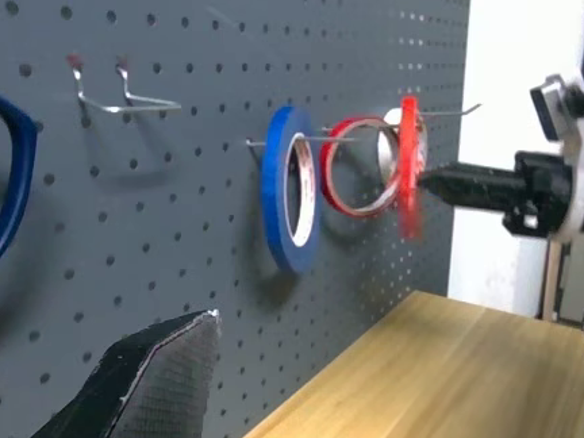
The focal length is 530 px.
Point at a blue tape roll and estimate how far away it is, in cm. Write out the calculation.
Location: (292, 245)
Opposite edges: (289, 107), (289, 271)
Size in the image = 271 - 107 = 164 px
Real size ~ 10.9 cm
Depth = focal length * real size / size in the image = 530 * 10.9 / 164 = 35.2 cm
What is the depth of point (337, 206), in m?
0.449
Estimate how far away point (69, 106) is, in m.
0.243
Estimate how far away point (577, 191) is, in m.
0.412
